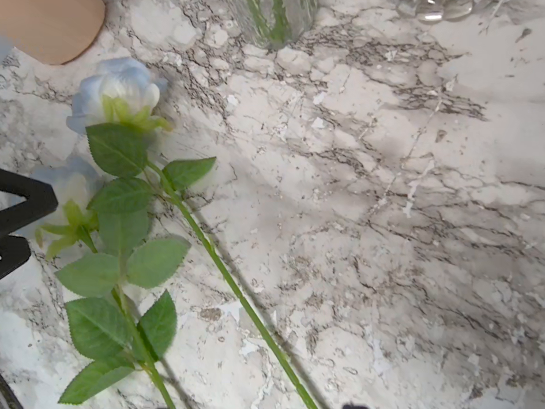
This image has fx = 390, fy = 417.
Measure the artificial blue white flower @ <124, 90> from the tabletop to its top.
Approx. 6.7 centimeters
